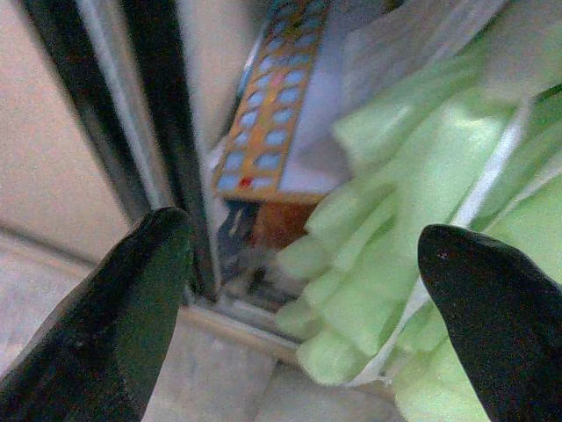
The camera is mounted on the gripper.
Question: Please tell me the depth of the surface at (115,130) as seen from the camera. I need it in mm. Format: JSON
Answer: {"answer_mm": 291}

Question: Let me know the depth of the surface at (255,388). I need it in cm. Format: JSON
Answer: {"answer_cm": 64.5}

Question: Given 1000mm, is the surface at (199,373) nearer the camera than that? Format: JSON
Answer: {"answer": true}

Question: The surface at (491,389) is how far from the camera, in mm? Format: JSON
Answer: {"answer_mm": 72}

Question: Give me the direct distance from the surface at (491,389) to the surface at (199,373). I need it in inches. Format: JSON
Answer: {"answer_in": 26.1}

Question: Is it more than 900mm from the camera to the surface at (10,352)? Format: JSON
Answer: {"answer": false}

